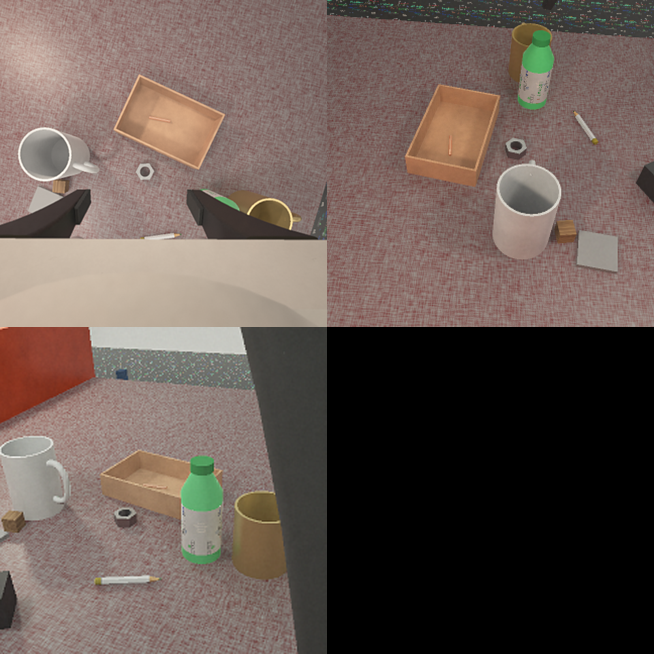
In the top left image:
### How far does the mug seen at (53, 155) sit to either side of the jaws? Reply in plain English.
Compared with the fingertips, the mug seen at (53, 155) sits off to the side by 17.8 cm to the left.

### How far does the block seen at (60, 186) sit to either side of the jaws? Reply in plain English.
Compared with the fingertips, the block seen at (60, 186) sits off to the side by 15.5 cm to the left.

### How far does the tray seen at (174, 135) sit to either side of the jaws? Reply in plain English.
Compared with the fingertips, the tray seen at (174, 135) sits off to the side by 7.4 cm to the right.

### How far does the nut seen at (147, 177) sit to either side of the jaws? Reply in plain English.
Compared with the fingertips, the nut seen at (147, 177) sits off to the side by 1.8 cm to the right.

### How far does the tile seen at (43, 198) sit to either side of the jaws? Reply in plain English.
Compared with the fingertips, the tile seen at (43, 198) sits off to the side by 19.9 cm to the left.

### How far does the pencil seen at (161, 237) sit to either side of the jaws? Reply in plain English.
Compared with the fingertips, the pencil seen at (161, 237) sits off to the side by 4.8 cm to the right.

